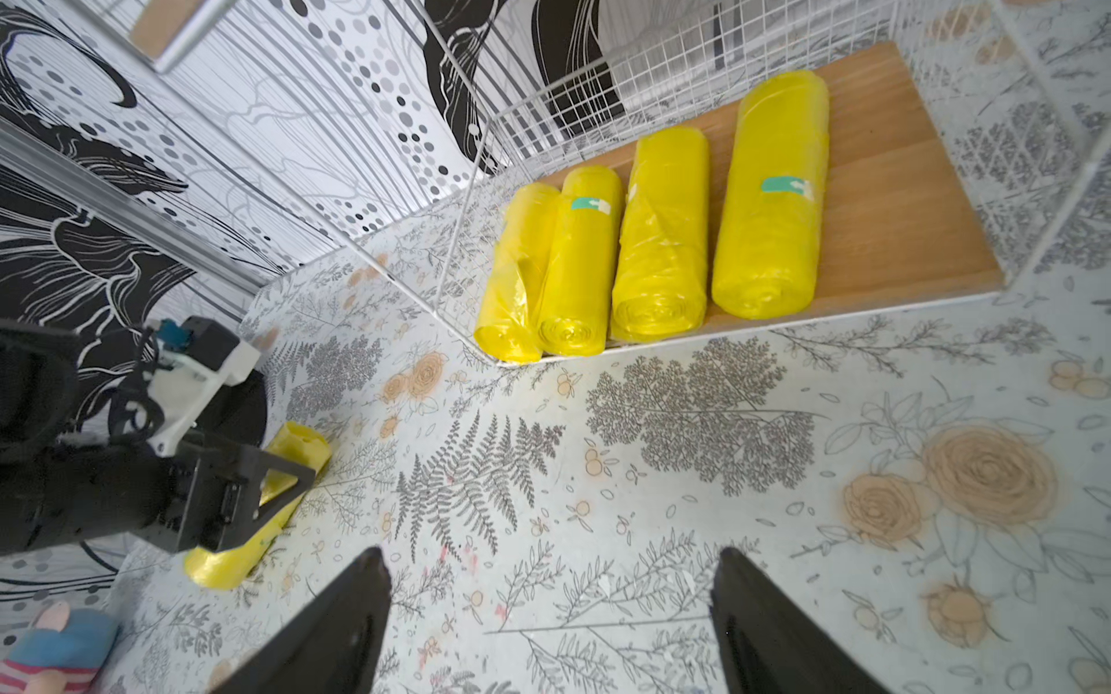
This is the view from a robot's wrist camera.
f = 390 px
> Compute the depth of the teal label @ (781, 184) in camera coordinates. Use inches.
Approx. 8 in
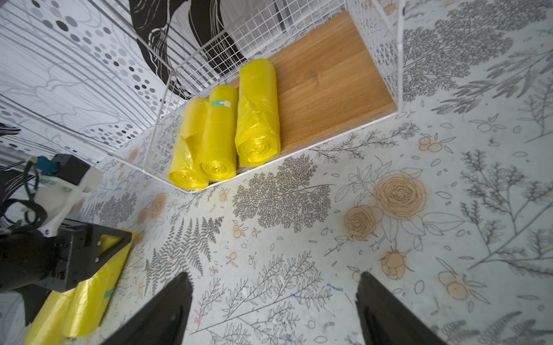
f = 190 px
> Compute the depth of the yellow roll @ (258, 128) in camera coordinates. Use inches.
Approx. 8 in
